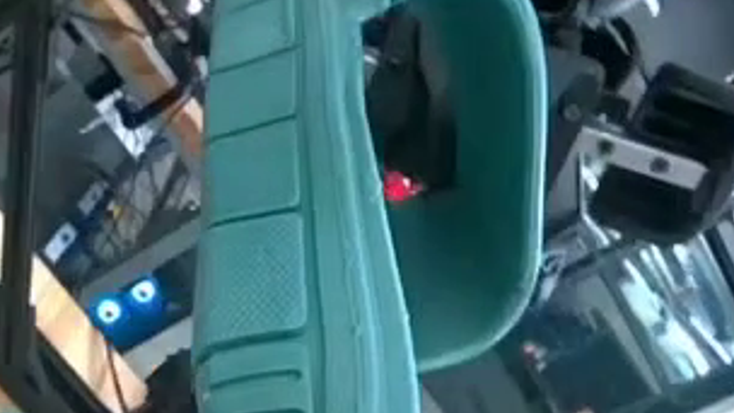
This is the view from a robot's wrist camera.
### In terms of distance from the camera, by what margin does the point at x=488, y=27 exceed the grooved sole seen at x=290, y=346? Use inches.
About 2.4in

### What distance is the point at x=508, y=25 from the camera at? Use inches.
About 5.7in

### What depth does the camera see the point at x=47, y=295 at? Use inches.
About 29.0in

### Compute the norm of the vector from the grooved sole seen at x=290, y=346 to the point at x=508, y=25. Use inches.
About 3.2in

### The point at x=503, y=80 or the point at x=160, y=109: which one is nearer the camera?
The point at x=503, y=80

### How far off is the point at x=488, y=27 from the point at x=503, y=80? Use inches.
About 0.4in

### What distance is the point at x=257, y=254 from the camera at? Use inches.
About 3.5in

### Looking at this photo, what's the depth of the point at x=223, y=324? Use inches.
About 3.4in

